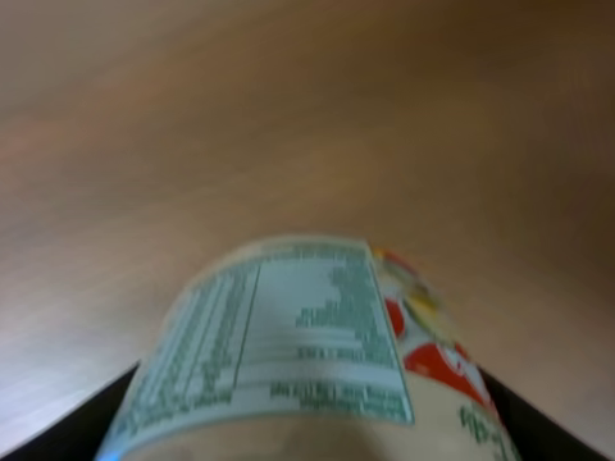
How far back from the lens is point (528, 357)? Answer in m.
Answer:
Approximately 0.286 m.
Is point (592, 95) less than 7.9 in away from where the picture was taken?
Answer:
no
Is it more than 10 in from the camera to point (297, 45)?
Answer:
yes
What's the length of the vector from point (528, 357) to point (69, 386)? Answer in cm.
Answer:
Around 33.1 cm.
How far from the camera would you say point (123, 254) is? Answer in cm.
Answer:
32.3 cm.
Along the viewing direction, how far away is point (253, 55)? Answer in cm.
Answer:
Point (253, 55) sits about 34.8 cm away.
